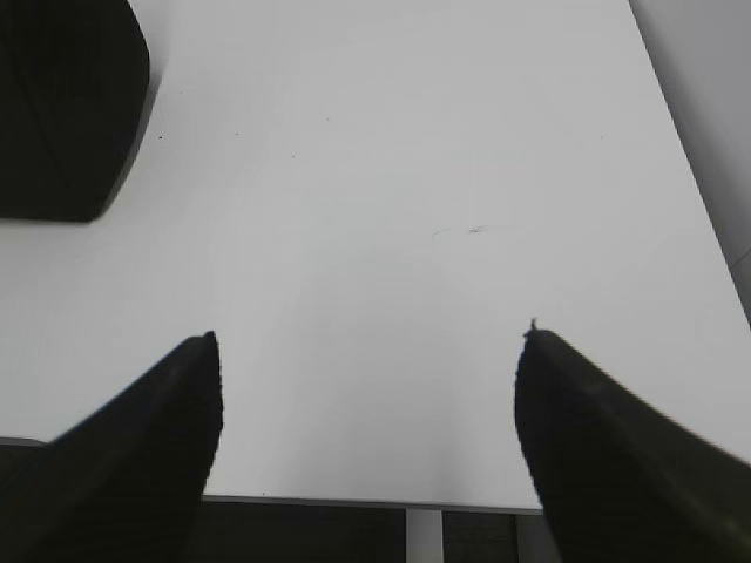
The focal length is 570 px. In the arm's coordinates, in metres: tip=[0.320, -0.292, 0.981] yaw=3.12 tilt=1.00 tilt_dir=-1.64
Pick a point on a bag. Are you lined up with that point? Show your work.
Bag: pixel (65, 106)
Spot straight below the gripper: (337, 531)
Gap right in the picture ≈ -0.156 m
Gap up in the picture ≈ 0.207 m
Picture right, in the arm's axes = (cos(yaw), sin(yaw)) = (cos(3.12), sin(3.12)) = (-1.000, 0.022)
Picture up, in the arm's axes = (-sin(yaw), cos(yaw)) = (-0.022, -1.000)
Move = gap right * picture right + gap up * picture up = -0.156 * (-1.000, 0.022) + 0.207 * (-0.022, -1.000) = (0.151, -0.210) m
New position = tip + move = (0.320, -0.292) + (0.151, -0.210) = (0.471, -0.502) m
Distance to move = sqrt(0.151^2 + (-0.210)^2) = 0.259 m
Lined up (within 0.02 m)? 0.259 >= 0.02, so no
